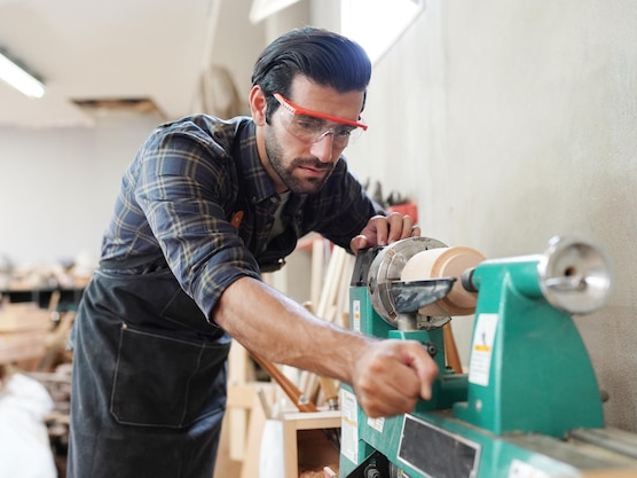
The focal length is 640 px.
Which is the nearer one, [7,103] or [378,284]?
[378,284]

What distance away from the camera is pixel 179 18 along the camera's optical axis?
5.81 meters

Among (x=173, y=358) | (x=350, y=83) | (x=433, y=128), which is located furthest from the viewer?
(x=433, y=128)

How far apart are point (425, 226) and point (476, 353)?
1347 mm

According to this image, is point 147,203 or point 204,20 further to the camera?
point 204,20

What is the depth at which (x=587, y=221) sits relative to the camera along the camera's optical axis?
132cm

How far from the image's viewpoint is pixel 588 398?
890mm

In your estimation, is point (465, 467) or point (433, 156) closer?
point (465, 467)

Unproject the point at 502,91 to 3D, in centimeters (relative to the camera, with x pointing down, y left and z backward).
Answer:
(-39, -48, -167)

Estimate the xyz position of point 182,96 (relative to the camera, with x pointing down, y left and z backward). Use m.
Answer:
(-1.88, 1.80, -8.44)

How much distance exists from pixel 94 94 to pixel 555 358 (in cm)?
816

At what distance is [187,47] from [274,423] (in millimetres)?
5282

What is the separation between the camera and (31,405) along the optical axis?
175 inches

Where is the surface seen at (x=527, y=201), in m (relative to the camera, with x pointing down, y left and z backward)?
(-0.09, -0.51, -1.55)

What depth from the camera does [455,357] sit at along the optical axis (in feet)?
5.83

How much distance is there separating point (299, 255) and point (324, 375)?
3.32 m

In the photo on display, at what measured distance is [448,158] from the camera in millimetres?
2036

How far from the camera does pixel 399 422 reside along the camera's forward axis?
110cm

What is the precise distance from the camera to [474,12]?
1840mm

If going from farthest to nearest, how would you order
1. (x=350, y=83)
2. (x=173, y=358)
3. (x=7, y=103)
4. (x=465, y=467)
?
(x=7, y=103) → (x=173, y=358) → (x=350, y=83) → (x=465, y=467)

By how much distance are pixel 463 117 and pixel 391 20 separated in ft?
3.66

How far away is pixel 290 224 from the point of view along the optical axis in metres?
1.88

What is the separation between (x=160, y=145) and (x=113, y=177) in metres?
8.58
